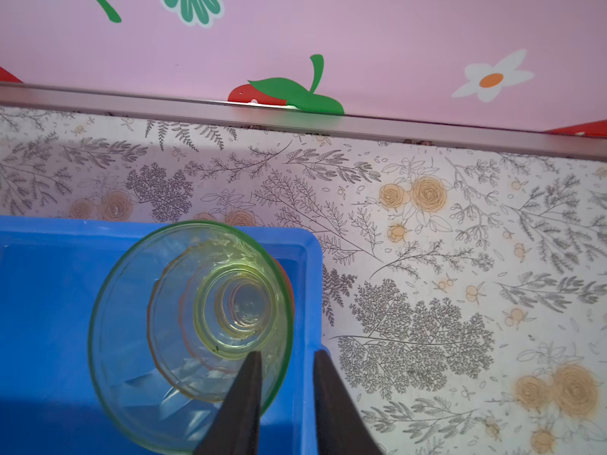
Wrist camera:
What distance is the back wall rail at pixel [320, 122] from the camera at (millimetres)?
318 millimetres

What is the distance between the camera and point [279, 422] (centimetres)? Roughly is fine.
25 centimetres

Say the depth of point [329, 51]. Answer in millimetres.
243 millimetres

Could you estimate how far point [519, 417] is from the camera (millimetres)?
263 millimetres

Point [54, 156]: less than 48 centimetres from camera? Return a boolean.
True

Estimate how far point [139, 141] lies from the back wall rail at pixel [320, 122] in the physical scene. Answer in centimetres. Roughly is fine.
22 centimetres

